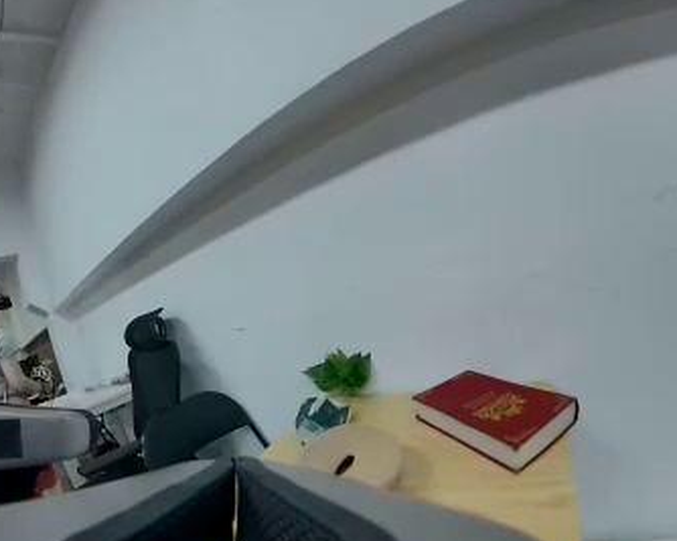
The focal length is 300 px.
nearer to lens (the box at (355, 458) / the spot at (234, 223)): box at (355, 458)
estimated depth of the spot at (353, 171) (centimetres): 81
the spot at (191, 333) camera distance (centimetres): 122
depth reading for the spot at (483, 225) (centimetres): 70
the spot at (266, 361) distance from lens (centimetres): 104
